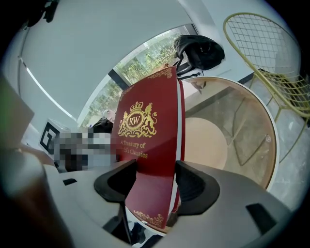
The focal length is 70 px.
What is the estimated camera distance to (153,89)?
109 millimetres

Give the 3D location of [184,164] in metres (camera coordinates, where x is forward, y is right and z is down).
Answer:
(0.070, 0.032, 0.043)

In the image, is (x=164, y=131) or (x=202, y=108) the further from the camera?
(x=202, y=108)

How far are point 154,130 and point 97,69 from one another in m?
0.798

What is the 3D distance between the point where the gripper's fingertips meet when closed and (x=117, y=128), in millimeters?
82

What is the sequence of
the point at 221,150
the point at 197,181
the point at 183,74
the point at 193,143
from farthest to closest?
1. the point at 183,74
2. the point at 193,143
3. the point at 221,150
4. the point at 197,181

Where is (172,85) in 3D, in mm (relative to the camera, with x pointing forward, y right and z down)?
(98, 25, -57)

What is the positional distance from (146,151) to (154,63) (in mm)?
961

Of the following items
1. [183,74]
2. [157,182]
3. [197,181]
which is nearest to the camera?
[197,181]

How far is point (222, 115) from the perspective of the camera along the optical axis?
1.048ft

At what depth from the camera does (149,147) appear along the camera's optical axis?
0.307 feet

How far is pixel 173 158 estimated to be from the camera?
0.075 m

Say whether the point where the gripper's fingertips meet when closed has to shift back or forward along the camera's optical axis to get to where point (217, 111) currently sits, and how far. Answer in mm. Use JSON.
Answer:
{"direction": "forward", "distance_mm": 234}

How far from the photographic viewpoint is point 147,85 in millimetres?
116

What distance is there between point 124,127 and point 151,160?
0.071 metres

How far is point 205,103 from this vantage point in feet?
1.309

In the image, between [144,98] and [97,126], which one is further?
[97,126]

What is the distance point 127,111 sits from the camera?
124mm

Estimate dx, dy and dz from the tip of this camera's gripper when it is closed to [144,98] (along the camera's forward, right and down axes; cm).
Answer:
(0.5, -0.9, -9.4)

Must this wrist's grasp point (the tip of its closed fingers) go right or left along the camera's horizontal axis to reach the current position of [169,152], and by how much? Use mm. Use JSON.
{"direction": "right", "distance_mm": 23}

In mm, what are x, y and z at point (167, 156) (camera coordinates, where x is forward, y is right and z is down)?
(79, 15, 36)

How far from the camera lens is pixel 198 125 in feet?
1.423

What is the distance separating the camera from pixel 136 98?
0.393 ft

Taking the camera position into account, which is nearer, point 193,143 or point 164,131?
point 164,131

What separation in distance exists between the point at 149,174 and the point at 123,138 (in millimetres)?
69

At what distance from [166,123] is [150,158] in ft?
0.161

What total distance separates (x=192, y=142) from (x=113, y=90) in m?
1.098
